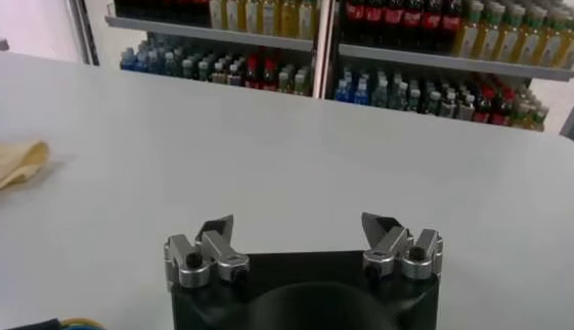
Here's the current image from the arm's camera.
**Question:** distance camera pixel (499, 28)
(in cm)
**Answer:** ~122.3 cm

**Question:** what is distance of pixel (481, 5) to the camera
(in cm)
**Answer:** ~121.3 cm

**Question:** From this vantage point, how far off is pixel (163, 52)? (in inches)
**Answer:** ~61.0 in

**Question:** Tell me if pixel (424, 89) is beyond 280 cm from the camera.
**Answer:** No

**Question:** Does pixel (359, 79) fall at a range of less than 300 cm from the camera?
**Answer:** Yes

